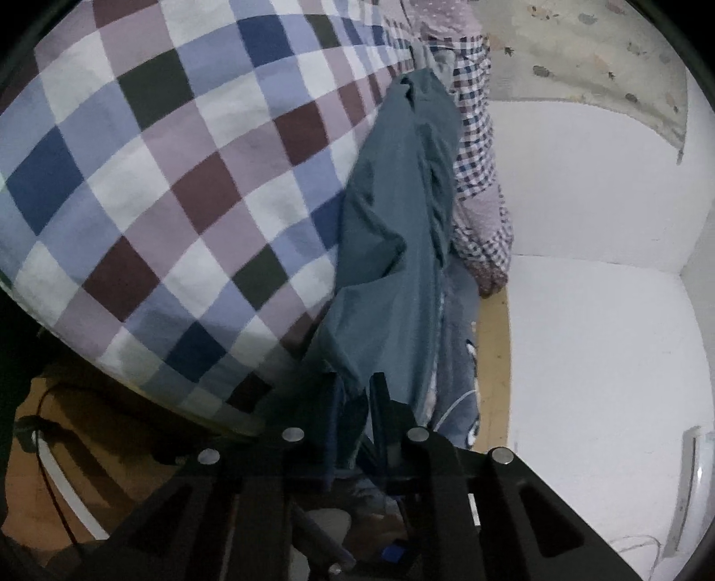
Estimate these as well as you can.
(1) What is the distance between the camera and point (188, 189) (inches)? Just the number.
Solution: 2.9
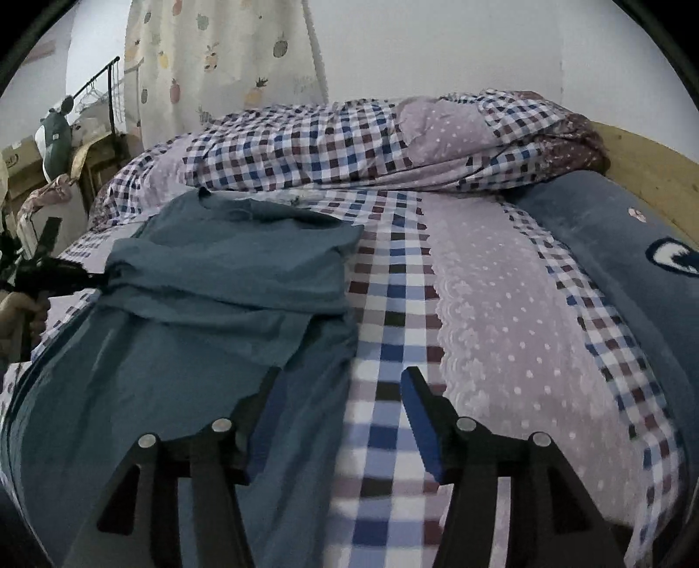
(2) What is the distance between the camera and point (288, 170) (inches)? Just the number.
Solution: 25.4
